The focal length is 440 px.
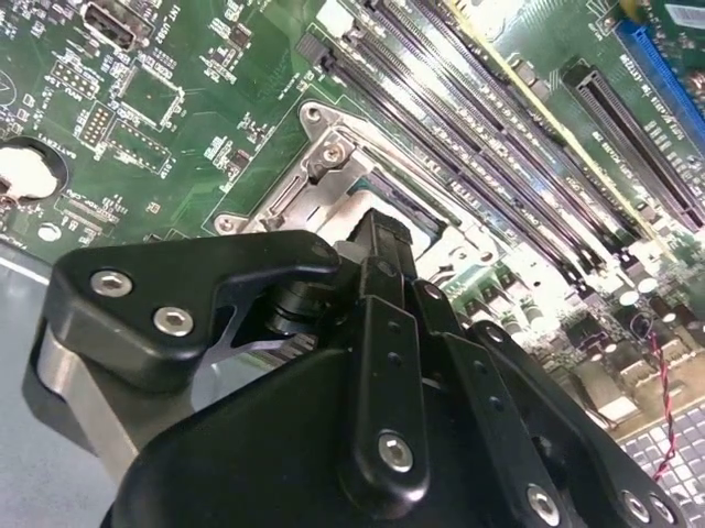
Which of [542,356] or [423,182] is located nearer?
[423,182]

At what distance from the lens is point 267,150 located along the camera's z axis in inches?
6.22

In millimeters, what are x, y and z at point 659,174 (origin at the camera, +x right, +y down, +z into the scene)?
(116, -33, 162)

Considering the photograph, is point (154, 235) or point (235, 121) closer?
point (235, 121)

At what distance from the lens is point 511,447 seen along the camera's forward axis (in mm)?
75

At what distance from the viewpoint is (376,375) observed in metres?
0.079

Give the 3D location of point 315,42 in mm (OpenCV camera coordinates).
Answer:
(-10, -61, 122)

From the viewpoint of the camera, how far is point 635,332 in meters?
0.204

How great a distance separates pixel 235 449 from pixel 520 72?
0.472ft

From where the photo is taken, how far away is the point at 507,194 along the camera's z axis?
0.561ft

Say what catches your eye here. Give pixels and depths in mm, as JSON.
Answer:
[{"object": "cpu", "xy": [424, 226], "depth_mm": 173}]

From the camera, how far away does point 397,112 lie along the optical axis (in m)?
0.150

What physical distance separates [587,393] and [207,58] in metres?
0.230

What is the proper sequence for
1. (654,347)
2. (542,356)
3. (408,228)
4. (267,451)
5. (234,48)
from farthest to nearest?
1. (542,356)
2. (654,347)
3. (408,228)
4. (234,48)
5. (267,451)

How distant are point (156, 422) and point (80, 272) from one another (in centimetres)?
2.8

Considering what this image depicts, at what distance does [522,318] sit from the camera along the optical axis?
0.212 m

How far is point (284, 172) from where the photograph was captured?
163 millimetres

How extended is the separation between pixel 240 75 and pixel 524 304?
0.523 ft
